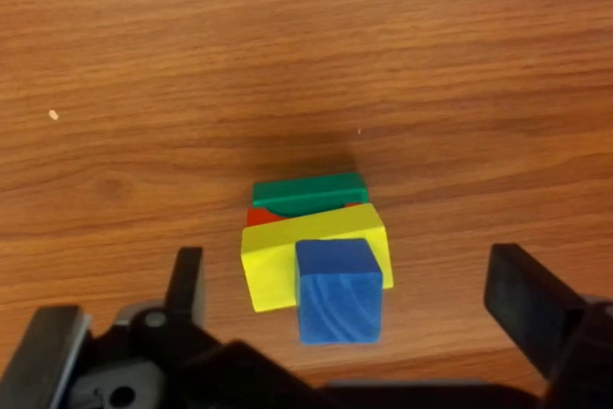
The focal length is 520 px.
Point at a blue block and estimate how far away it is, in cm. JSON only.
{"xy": [340, 298], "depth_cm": 17.7}
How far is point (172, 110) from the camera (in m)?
0.280
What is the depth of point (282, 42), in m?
0.266
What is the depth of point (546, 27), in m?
0.259
